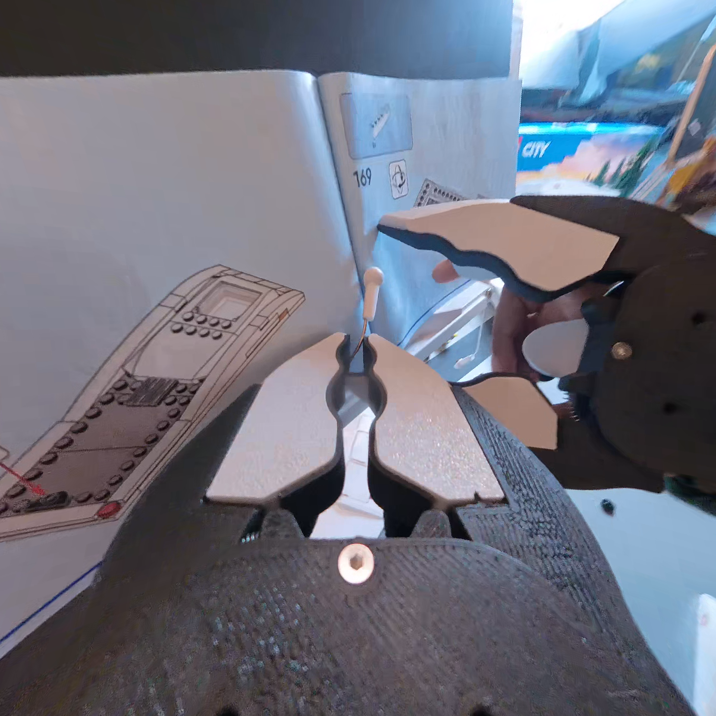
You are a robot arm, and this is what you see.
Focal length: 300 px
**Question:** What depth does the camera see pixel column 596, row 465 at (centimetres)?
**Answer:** 10.8 centimetres.

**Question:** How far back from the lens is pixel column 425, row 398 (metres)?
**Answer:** 0.091 metres.

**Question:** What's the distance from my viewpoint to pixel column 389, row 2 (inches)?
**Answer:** 4.8 inches.

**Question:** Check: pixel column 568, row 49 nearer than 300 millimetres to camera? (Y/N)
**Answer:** N.

